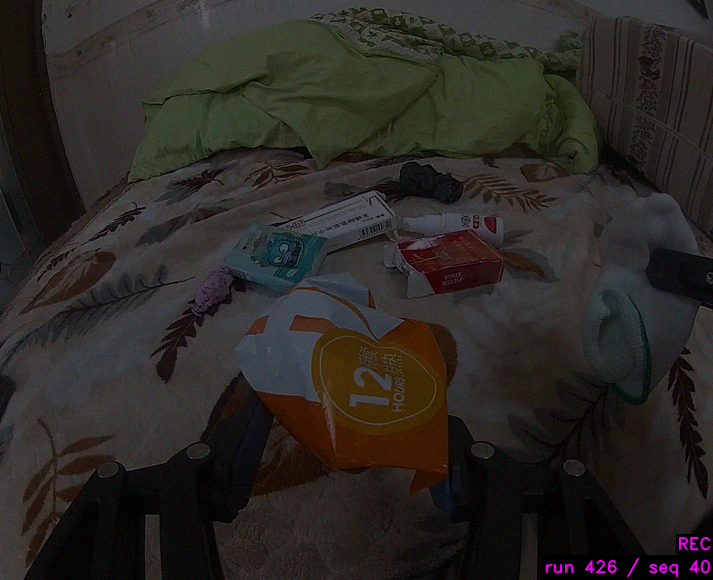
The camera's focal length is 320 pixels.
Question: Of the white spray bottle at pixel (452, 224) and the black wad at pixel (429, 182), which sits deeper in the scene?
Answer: the black wad

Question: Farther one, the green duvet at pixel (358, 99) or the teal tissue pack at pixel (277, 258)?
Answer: the green duvet

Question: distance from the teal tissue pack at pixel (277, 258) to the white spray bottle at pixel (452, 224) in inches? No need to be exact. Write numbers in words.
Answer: six inches

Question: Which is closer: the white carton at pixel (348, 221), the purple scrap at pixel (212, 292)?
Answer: the purple scrap

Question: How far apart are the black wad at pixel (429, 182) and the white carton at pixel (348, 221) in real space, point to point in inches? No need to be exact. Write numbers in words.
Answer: six inches

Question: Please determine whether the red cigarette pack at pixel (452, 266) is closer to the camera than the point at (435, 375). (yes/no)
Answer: no

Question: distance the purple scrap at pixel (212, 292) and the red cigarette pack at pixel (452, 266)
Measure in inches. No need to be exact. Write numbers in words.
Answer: seven inches

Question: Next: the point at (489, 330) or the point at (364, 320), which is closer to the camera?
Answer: the point at (364, 320)

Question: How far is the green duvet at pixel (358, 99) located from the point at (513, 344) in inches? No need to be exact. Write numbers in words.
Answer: nineteen inches

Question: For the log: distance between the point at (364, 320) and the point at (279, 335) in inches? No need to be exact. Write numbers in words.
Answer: one inch

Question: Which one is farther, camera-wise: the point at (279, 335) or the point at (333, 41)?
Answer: the point at (333, 41)

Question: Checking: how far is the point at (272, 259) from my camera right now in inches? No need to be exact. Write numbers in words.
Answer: ten inches

